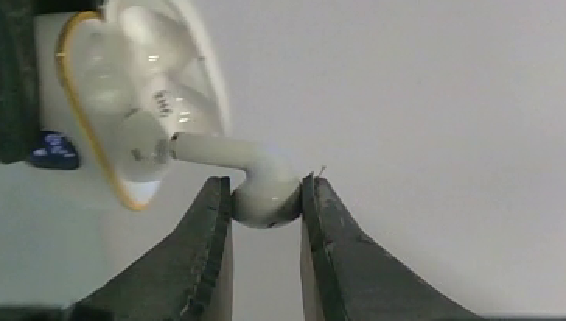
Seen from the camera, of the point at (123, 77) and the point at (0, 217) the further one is the point at (0, 217).
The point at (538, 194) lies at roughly 24.6 in from the camera.
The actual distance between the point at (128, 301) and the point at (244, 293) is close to 24.6 in.
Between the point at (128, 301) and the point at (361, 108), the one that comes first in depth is the point at (128, 301).
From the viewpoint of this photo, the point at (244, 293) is 27.3 in away.
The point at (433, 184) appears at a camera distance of 25.4 in.
